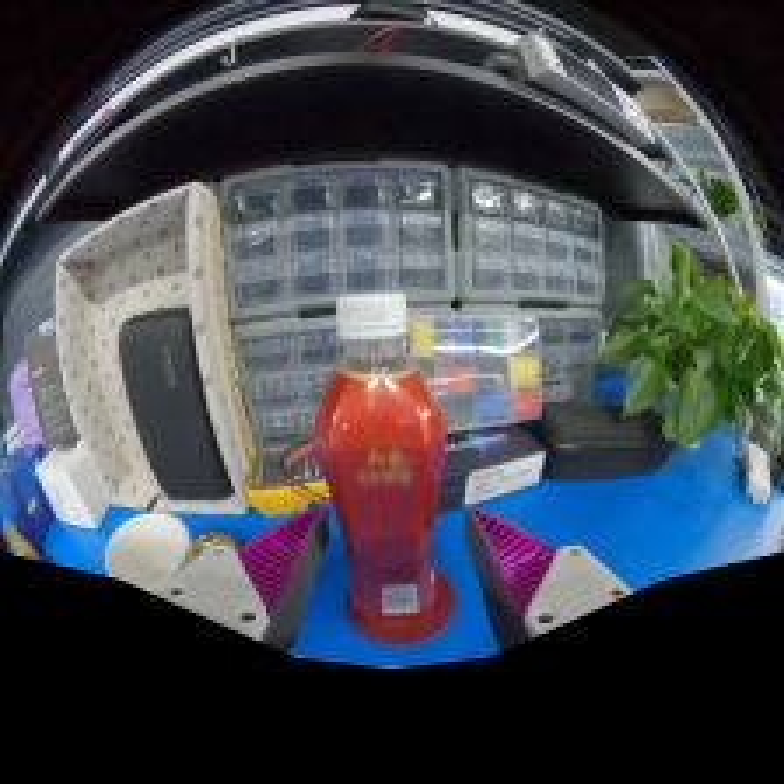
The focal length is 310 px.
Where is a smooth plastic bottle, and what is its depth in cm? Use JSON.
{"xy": [379, 435], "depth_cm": 11.6}
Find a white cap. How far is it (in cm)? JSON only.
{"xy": [362, 316], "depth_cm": 11.5}
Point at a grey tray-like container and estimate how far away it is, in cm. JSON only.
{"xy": [526, 243], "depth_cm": 35.3}
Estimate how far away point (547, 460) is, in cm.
32.6
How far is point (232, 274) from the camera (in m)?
0.30
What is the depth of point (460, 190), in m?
0.31
